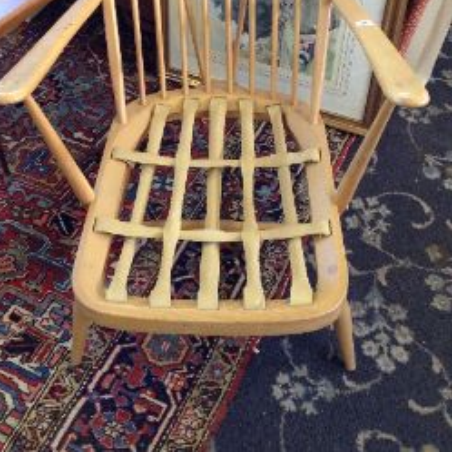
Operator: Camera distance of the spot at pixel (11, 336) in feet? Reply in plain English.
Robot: The camera is 6.9 ft from the spot at pixel (11, 336).
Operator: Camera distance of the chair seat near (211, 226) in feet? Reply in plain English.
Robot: The camera is 6.1 ft from the chair seat near (211, 226).
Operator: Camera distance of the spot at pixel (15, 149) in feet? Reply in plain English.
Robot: The camera is 8.3 ft from the spot at pixel (15, 149).
